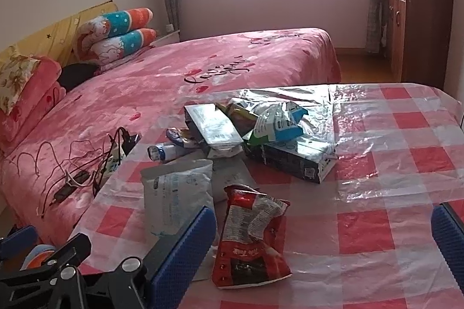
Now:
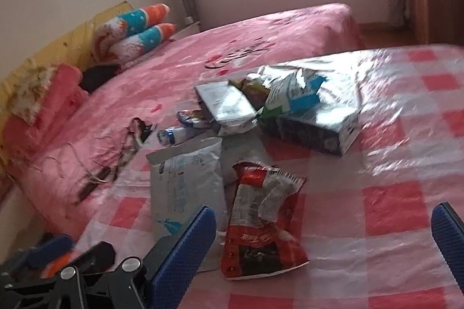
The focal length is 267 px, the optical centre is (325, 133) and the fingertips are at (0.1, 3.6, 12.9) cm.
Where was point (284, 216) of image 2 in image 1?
[270, 235]
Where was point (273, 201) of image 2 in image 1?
[261, 221]
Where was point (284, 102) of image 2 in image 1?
[271, 132]
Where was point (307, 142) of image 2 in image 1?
[288, 169]
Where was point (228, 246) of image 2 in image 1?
[220, 259]
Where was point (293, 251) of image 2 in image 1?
[278, 265]
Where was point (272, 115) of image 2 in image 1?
[259, 143]
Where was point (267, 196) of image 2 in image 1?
[257, 216]
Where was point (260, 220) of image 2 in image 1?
[249, 237]
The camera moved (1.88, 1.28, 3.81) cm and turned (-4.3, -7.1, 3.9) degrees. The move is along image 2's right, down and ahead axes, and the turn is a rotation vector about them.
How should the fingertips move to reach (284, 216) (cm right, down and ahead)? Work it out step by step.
In image 1: (270, 235)
Lens distortion: too large to triangulate
Estimated depth ~ 23.0 cm
Right of the camera ~ -3.7 cm
Down from the camera ~ 7.5 cm
Offset = (right, down, depth) - fingertips = (-3.7, 7.5, 23.0) - (0.1, 3.6, 12.9) = (-3.8, 3.9, 10.1) cm
Between the fingers? no
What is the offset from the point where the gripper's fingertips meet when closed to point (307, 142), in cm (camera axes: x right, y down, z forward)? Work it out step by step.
In image 1: (288, 169)
Lens distortion: small
Without the rotation = (288, 169) rotated by (4.3, 7.1, -3.9) degrees = (323, 150)
Shift in x = 323 - 307 = 16 px
Pixels from centre = 323 - 325 = -2 px
Depth = (focal length * move right - pixels from centre * move ahead) / shift = (267 * 1.88 - (-2) * 3.81) / 16 = (501.96 - (-7.62)) / 16 = 509.58 / 16 = 31.8 cm
Right of the camera = (x - centre x) * depth / focal length = (307 - 325) * 31.8 / 267 = -2.1 cm
Down from the camera = (y - centre y) * depth / focal length = (142 - 133) * 31.8 / 267 = 1.1 cm
Offset = (right, down, depth) - fingertips = (-2.1, 1.1, 31.8) - (0.1, 3.6, 12.9) = (-2.2, -2.5, 18.9) cm
Between the fingers? no
